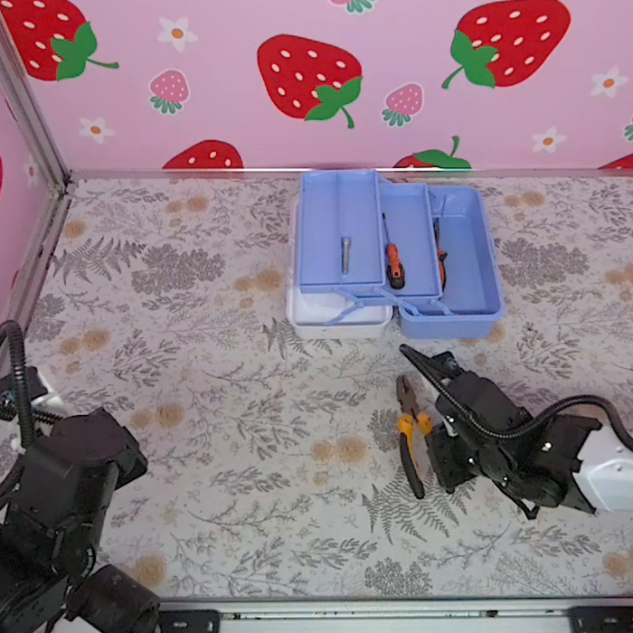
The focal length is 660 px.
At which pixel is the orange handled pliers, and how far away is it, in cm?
(443, 256), 110.8 cm
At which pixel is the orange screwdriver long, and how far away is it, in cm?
(394, 262), 99.9 cm
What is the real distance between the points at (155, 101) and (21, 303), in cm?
41.3
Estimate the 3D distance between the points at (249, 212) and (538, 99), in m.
0.548
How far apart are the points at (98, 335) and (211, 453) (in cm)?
27.6
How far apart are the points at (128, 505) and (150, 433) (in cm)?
9.9
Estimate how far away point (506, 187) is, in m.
1.220
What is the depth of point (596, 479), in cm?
58.2
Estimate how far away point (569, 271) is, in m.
1.105
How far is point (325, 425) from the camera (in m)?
0.935
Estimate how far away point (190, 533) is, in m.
0.840
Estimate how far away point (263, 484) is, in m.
0.877
